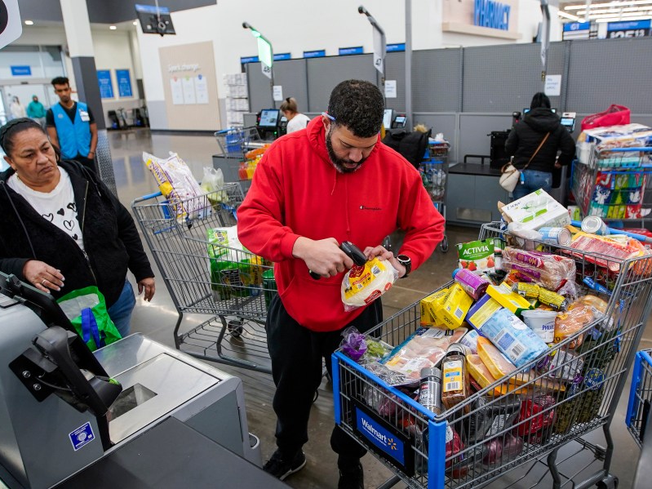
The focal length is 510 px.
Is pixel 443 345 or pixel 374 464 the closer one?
pixel 443 345

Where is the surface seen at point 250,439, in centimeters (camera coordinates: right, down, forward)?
(-26, 67, 175)

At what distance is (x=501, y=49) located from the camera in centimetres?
641

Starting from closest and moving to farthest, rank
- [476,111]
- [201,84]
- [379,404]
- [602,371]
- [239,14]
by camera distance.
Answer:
[379,404], [602,371], [476,111], [239,14], [201,84]

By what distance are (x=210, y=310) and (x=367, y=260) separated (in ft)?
5.06

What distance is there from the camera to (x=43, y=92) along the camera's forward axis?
21310mm

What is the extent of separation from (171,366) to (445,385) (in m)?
0.80

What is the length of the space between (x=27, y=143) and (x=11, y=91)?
2194cm

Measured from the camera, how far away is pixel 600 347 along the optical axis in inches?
69.0

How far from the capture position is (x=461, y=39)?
13.1 meters

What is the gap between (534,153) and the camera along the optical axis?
17.1 feet

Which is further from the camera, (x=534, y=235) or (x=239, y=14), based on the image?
(x=239, y=14)

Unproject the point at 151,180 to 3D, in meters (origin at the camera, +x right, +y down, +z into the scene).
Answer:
(-3.51, -1.30, 10.32)

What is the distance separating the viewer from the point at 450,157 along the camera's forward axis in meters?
7.00

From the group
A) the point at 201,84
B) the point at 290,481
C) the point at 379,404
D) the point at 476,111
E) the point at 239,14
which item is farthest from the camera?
the point at 201,84

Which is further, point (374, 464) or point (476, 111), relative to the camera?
point (476, 111)

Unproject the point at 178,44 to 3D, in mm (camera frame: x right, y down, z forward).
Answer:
(-5046, -6836, 17525)

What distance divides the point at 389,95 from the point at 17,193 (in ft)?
19.4

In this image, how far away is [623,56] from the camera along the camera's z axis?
5663 mm

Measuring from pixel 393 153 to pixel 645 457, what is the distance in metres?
1.27

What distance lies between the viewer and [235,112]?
40.9 ft

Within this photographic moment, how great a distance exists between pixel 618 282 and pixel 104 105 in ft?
76.8

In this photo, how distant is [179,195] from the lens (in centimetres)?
309
